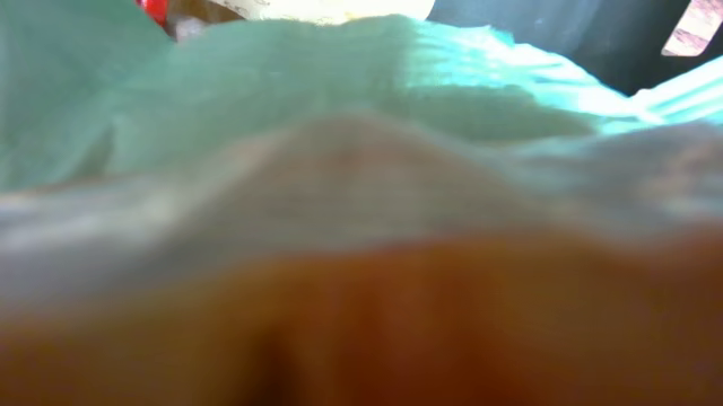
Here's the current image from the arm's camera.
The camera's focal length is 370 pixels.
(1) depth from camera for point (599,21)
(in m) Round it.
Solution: Roughly 0.12 m
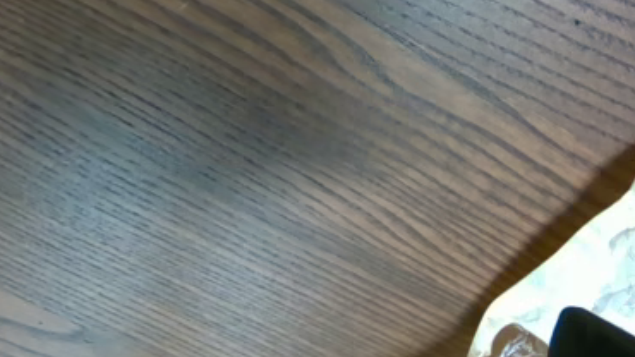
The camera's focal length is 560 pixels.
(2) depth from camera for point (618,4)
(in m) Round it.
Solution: Roughly 0.18 m
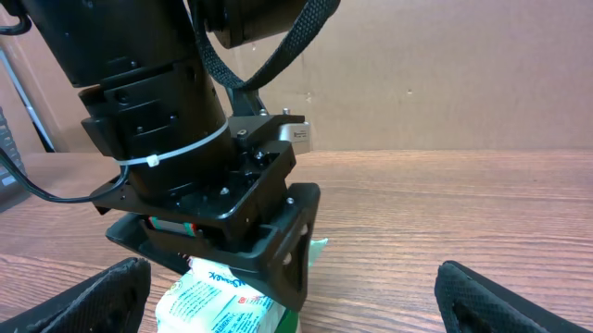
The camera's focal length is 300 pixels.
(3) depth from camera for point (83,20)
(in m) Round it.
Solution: Roughly 0.11 m
